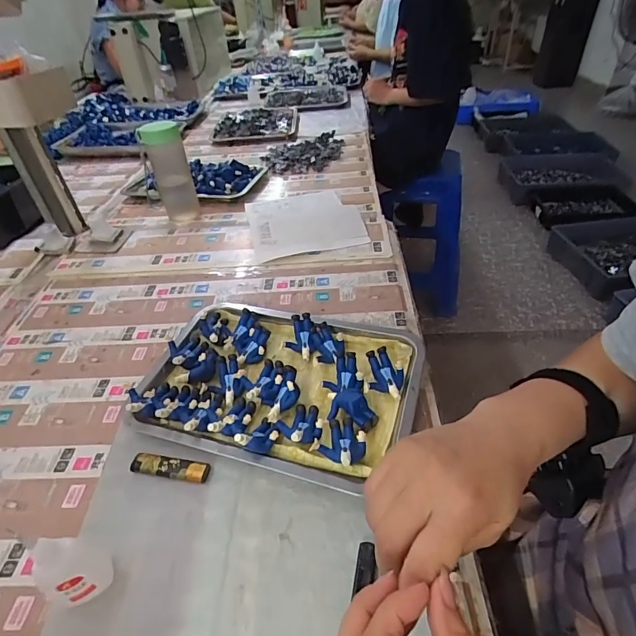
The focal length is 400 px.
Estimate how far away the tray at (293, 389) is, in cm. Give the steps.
Opposite edges: (163, 356), (412, 428)
Real span ≈ 30.1 cm
Span in the image = √((412 − 163)² + (428 − 356)²) = 259 px
Distance = focal length × real span / span in the image = 400 × 30.1 / 259 = 46.5 cm
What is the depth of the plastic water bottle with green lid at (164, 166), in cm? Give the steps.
Opposite edges: (156, 121), (183, 223)
Real span ≈ 21.1 cm
Span in the image = √((183 − 156)² + (223 − 121)²) = 106 px
Distance = focal length × real span / span in the image = 400 × 21.1 / 106 = 79.6 cm
